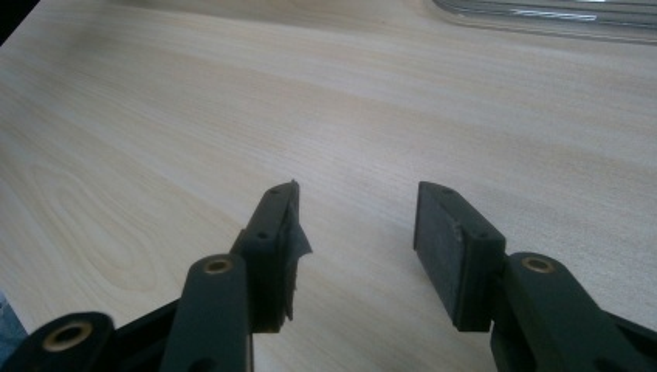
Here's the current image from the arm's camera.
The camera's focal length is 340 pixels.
Of pixel (x=594, y=157) and the bare counter at (x=155, y=140), is the latter farther from the camera? (yes/no)
yes
Of pixel (x=329, y=354) and pixel (x=377, y=45), is the latter farther from the camera? (yes/no)
yes
Of pixel (x=205, y=316) and pixel (x=16, y=253), is the latter farther from the camera? (yes/no)
yes
Of pixel (x=130, y=256) and pixel (x=371, y=152), is the latter farther from the camera? (yes/no)
no
